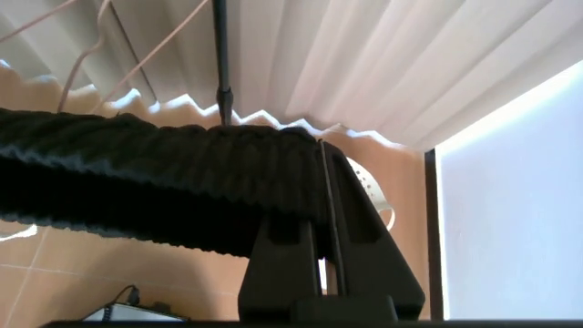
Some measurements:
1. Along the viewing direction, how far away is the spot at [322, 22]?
880 millimeters
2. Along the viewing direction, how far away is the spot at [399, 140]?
1544 millimeters
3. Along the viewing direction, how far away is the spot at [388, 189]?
1484 millimeters
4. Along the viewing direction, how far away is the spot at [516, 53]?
909 millimeters
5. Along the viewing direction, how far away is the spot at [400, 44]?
930 millimeters
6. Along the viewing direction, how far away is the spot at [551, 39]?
842 millimeters
